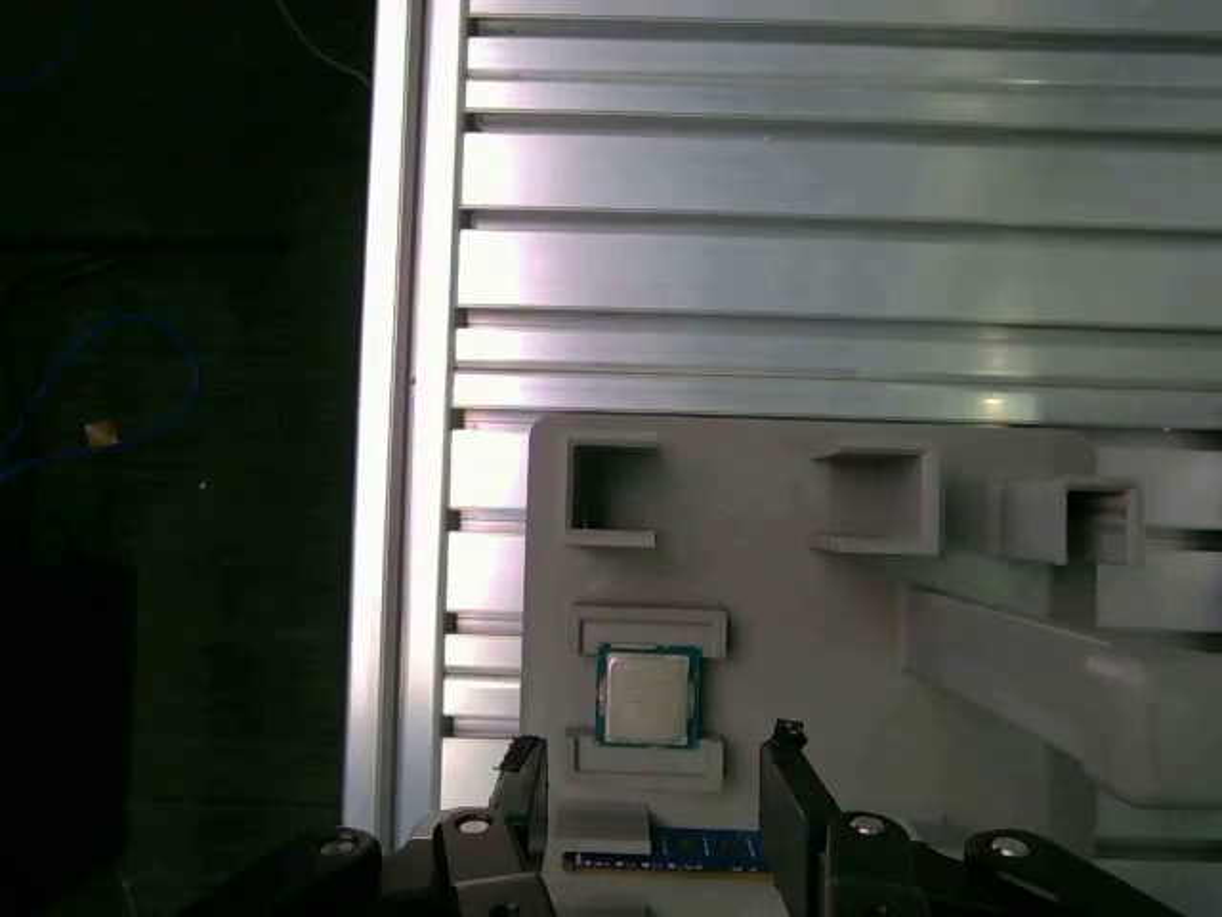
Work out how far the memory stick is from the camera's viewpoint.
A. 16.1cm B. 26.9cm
B. 26.9cm
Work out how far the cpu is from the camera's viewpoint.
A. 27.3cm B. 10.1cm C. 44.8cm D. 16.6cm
A. 27.3cm
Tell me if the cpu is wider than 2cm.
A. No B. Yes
B. Yes
